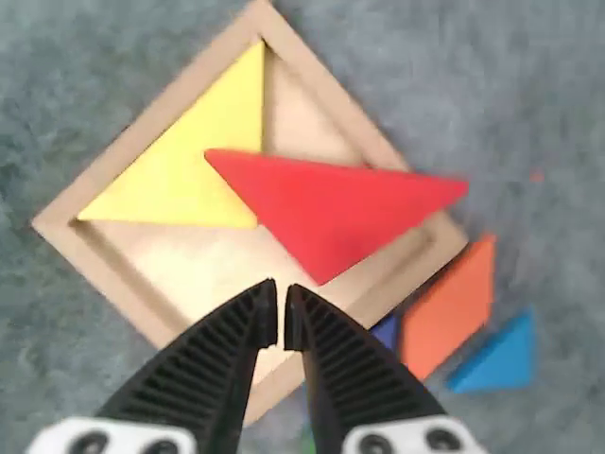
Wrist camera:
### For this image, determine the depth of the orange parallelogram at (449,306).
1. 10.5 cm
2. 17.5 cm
2.

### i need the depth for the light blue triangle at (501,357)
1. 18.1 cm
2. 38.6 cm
1.

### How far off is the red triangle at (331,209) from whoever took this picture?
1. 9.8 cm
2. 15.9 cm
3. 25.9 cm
2.

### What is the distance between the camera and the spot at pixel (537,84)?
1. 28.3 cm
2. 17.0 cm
2.

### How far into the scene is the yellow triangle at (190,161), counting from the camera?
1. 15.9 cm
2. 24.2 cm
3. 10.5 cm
1.

